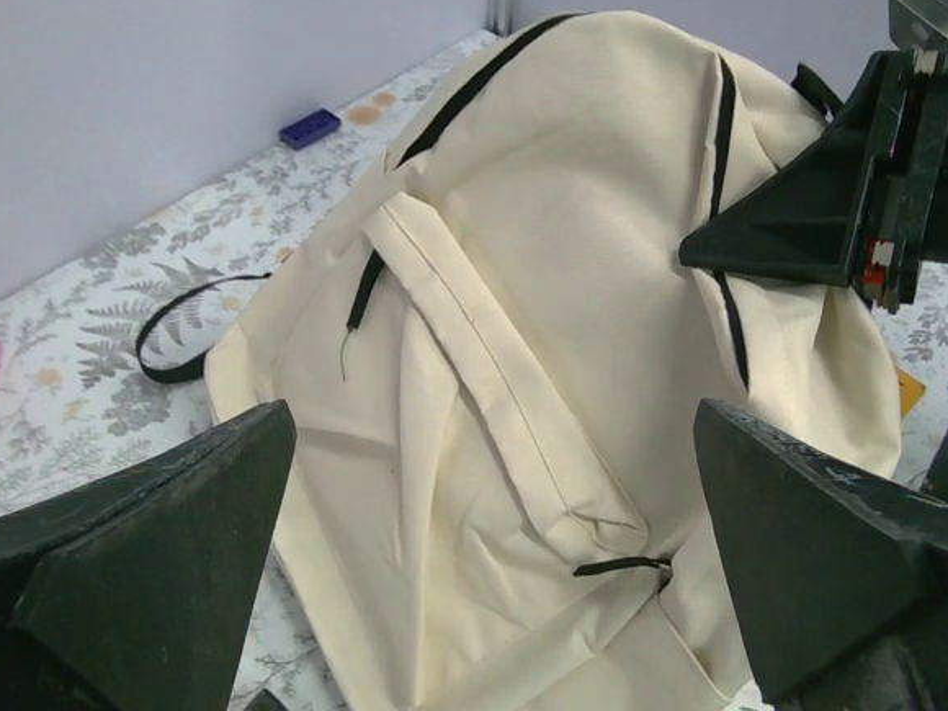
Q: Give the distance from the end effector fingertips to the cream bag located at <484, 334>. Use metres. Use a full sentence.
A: Measured from the fingertips, the cream bag located at <484, 334> is 0.205 metres away.
